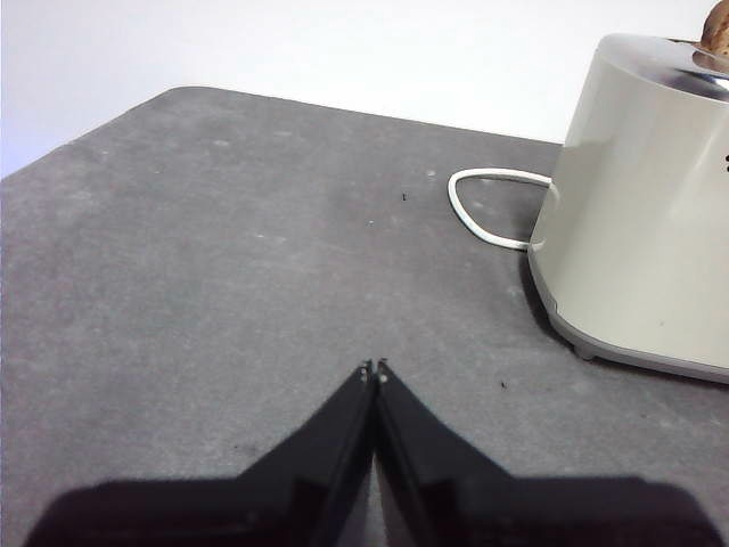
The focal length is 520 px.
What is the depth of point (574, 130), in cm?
35.0
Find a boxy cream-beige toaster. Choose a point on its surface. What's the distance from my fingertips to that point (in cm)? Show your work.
Where the fingertips would meet: pixel (372, 378), depth ≈ 13.3 cm
Boxy cream-beige toaster: pixel (638, 205), depth ≈ 27.9 cm
Forward = object depth - fingertip depth = 27.9 - 13.3 = 14.6 cm
Right of the fingertips ≈ 14.3 cm
Down from the fingertips ≈ -6.4 cm
Straight-line distance = sqrt(forward^2 + right^2 + down^2) = sqrt(14.6^2 + 14.3^2 + (-6.4)^2) = 21.4 cm
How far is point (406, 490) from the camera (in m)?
0.083
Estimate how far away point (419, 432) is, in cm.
9.2
